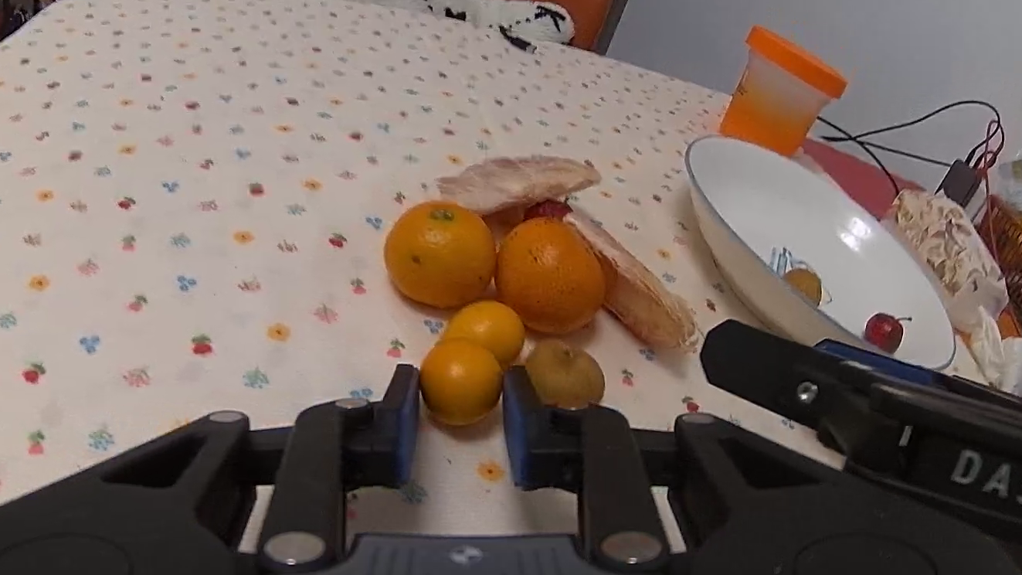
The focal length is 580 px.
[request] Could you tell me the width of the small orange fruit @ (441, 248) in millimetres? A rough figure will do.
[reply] 38
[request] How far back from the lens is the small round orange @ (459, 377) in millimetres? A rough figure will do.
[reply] 145
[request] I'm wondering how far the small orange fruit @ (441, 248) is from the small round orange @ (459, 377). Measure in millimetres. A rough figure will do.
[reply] 56
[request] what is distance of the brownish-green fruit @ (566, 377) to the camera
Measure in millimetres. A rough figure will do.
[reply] 167
